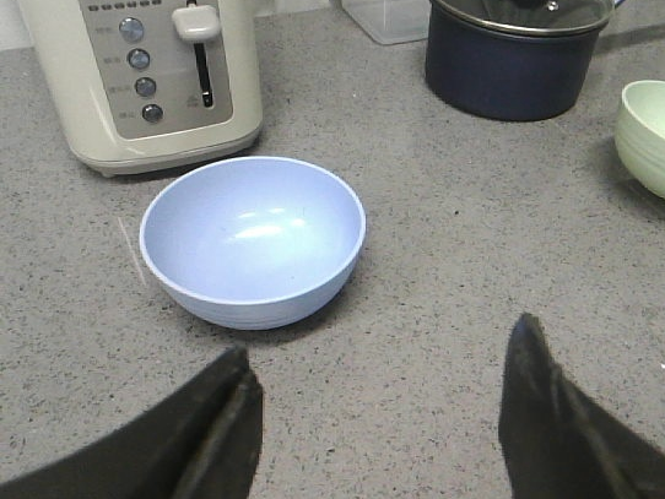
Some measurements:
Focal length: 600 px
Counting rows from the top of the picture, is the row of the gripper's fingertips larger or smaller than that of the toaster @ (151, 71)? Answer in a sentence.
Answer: The row number is larger for the gripper's fingertips.
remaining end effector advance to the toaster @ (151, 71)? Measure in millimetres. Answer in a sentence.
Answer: Along where the gripper points, the separation between its tips and the toaster @ (151, 71) is 335 millimetres.
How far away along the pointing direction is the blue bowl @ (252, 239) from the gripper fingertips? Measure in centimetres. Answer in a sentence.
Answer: Looking down the gripper's axis, the fingertips are behind the blue bowl @ (252, 239) by 30.2 centimetres.
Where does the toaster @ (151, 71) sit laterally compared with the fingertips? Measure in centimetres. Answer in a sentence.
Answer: Lining my fingers up with the toaster @ (151, 71) takes a sideways move of 15.8 centimetres left.
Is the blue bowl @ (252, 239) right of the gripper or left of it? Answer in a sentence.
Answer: To center on the blue bowl @ (252, 239), the arm must translate left.
